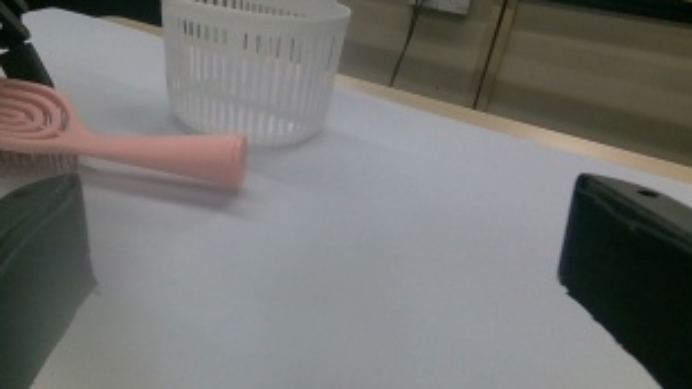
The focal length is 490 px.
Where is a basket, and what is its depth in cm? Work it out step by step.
Location: (255, 68)
Endpoints: (166, 44), (347, 30)
Size in the image = sqrt((347 - 166)^2 + (44 - 30)^2) = 182 px
Actual size: about 12.8 cm
Distance = focal length * actual size / size in the image = 490 * 12.8 / 182 = 34.5 cm
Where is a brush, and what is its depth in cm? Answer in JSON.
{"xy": [140, 151], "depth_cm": 27.5}
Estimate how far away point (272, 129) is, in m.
0.342
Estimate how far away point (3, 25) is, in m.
0.299
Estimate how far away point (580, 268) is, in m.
0.086
